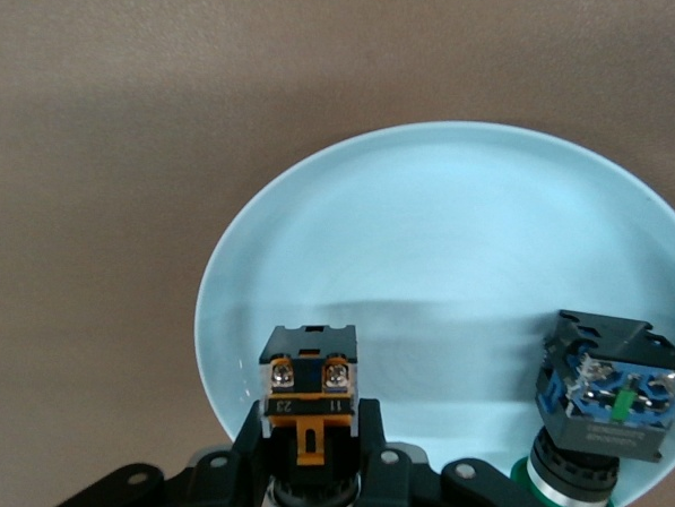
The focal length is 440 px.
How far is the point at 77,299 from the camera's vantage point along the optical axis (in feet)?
0.631

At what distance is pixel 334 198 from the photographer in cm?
14.7

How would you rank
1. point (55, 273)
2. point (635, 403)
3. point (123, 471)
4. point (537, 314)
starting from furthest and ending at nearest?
point (55, 273) > point (537, 314) > point (635, 403) > point (123, 471)

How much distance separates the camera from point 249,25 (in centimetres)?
13.7

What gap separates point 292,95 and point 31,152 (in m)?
0.106

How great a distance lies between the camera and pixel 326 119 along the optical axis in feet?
0.473

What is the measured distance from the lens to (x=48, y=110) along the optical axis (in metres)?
0.160

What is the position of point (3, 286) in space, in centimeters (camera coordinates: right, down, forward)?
(-14.9, 1.5, 19.7)

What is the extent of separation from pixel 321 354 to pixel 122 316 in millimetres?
107

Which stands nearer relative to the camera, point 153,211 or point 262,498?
point 262,498

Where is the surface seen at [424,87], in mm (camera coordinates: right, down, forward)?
(27, -51, 135)

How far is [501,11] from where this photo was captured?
0.124 meters

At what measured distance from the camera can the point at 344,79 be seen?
13.8 centimetres

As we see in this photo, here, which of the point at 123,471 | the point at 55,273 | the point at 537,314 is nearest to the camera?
the point at 123,471

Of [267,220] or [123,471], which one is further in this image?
[267,220]

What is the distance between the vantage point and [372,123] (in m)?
0.142

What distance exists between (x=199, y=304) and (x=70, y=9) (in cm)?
10.6

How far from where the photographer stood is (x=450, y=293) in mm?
156

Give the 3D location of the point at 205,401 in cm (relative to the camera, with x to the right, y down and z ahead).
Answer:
(-6.1, 6.8, 20.3)

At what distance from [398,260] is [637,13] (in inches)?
3.86

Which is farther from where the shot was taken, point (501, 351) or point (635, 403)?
point (501, 351)

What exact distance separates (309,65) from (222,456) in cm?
11.9

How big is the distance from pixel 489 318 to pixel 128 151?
14.5 centimetres
